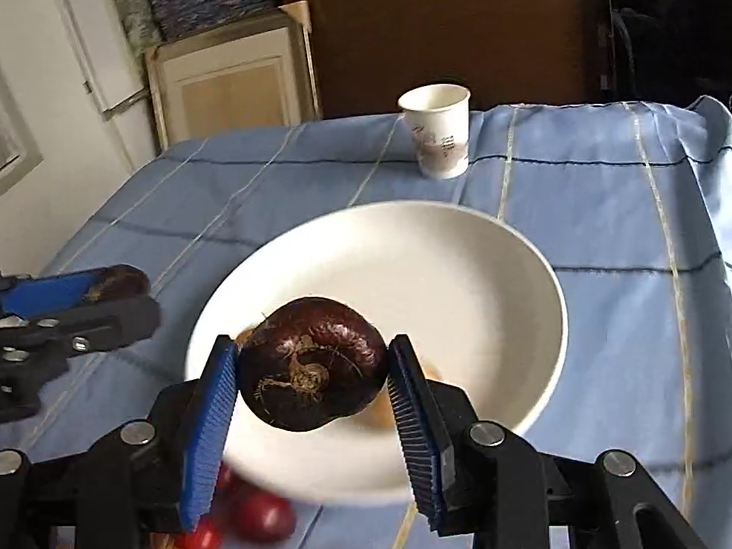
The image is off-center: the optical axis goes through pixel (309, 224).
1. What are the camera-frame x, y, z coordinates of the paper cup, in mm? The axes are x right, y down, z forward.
(113, -118, 417)
